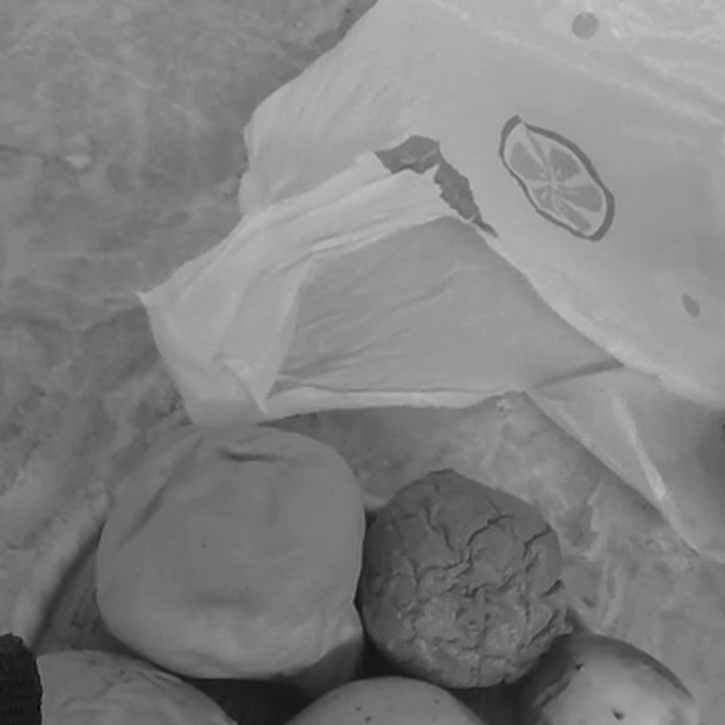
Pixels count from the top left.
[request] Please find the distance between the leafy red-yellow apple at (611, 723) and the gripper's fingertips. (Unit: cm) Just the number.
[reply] 12.4
